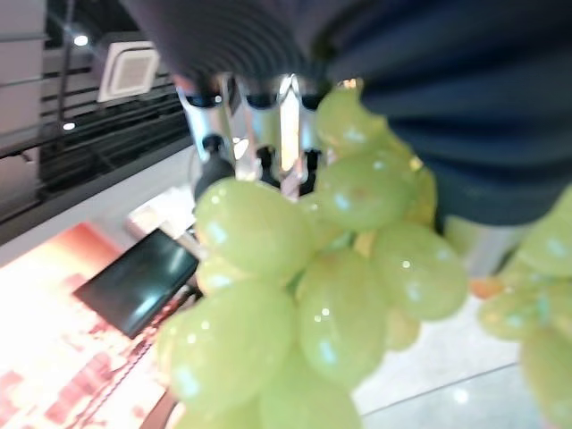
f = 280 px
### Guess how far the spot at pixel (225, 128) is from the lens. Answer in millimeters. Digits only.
125

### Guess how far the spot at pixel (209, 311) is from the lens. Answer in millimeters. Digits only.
73

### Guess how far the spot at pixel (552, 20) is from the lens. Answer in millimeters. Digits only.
38

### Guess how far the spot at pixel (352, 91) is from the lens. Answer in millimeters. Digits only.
95

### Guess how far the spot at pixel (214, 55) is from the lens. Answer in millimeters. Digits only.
77

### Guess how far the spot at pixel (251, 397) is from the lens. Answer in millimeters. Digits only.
74

